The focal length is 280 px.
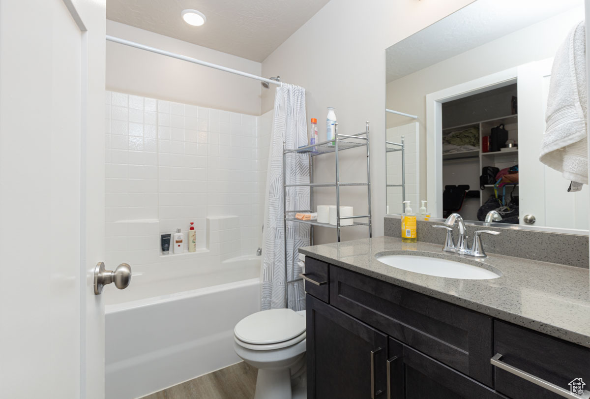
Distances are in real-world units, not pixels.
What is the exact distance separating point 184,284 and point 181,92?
5.56ft

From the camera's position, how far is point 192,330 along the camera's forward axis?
1.72m

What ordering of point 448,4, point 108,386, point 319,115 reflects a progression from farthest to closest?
point 319,115 > point 108,386 > point 448,4

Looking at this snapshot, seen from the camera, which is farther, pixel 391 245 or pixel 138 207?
pixel 138 207

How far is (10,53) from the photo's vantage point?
288 millimetres

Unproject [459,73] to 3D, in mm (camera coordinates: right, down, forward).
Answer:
(727, -555, 1222)

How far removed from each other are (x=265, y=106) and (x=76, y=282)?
8.46ft

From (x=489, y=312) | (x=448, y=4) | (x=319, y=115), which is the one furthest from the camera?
(x=319, y=115)

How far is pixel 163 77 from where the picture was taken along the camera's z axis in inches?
95.3

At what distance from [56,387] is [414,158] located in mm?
1466

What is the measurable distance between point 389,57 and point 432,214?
34.3 inches

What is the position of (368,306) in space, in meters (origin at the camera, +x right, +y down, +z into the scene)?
(0.24, 0.34, 0.88)

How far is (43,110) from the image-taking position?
14.4 inches

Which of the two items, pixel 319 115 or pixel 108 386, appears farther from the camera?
pixel 319 115

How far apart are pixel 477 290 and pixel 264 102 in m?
2.61

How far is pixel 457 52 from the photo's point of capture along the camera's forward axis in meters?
1.24

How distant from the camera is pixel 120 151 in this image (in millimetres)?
2193

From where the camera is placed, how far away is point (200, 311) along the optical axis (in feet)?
5.72

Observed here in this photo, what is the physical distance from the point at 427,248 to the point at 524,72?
2.44 ft

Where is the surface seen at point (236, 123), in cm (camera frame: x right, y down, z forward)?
(-58, -75, 273)

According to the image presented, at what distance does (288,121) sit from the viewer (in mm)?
2008

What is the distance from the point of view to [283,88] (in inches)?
79.1

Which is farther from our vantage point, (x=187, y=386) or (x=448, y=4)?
(x=187, y=386)
